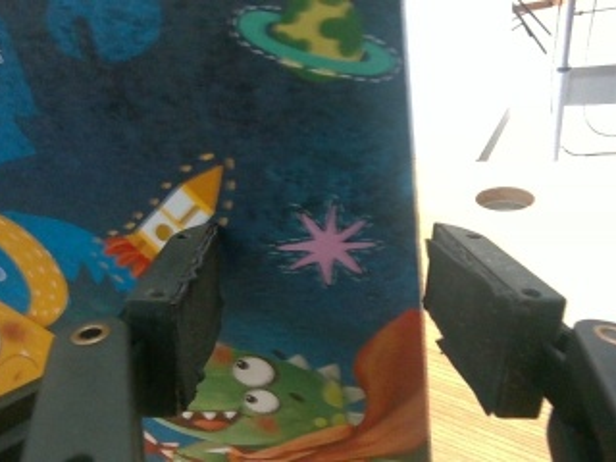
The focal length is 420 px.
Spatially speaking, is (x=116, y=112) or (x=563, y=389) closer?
(x=563, y=389)

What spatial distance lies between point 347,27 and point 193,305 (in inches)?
2.38

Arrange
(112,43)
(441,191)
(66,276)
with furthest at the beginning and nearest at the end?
(441,191)
(66,276)
(112,43)

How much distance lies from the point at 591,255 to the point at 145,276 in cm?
32.9

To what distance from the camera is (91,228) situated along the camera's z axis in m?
0.105

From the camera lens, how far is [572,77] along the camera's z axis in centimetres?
161.2

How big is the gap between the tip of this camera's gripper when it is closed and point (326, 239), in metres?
0.017

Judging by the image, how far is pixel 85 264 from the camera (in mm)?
111

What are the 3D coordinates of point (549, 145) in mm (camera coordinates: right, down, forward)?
(988, -351, 1754)

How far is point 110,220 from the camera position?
0.336 ft

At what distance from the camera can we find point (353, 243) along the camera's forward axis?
0.313ft

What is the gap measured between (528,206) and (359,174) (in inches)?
13.56

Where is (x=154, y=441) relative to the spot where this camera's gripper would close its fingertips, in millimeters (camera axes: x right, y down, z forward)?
(-57, 67, 31)

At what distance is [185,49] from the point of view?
3.37 inches

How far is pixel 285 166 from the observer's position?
3.60 inches

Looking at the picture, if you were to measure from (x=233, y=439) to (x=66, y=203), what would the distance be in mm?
89

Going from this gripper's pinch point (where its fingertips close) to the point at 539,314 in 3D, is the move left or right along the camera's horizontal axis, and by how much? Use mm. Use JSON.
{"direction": "right", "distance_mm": 34}

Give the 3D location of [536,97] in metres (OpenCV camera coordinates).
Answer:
(1.280, -0.753, 2.401)

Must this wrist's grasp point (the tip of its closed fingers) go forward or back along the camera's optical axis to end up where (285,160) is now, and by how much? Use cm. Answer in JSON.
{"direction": "back", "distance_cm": 2.2}

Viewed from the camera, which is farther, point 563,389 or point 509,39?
point 509,39

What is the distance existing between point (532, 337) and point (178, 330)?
0.058 m

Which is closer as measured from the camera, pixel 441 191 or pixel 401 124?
pixel 401 124

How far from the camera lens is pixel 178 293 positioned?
2.67 inches

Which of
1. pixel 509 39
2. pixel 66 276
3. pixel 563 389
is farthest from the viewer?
pixel 509 39

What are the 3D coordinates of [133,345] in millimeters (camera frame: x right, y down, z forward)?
(-28, 18, 66)

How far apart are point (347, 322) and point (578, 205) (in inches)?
13.71

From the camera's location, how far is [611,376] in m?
0.056
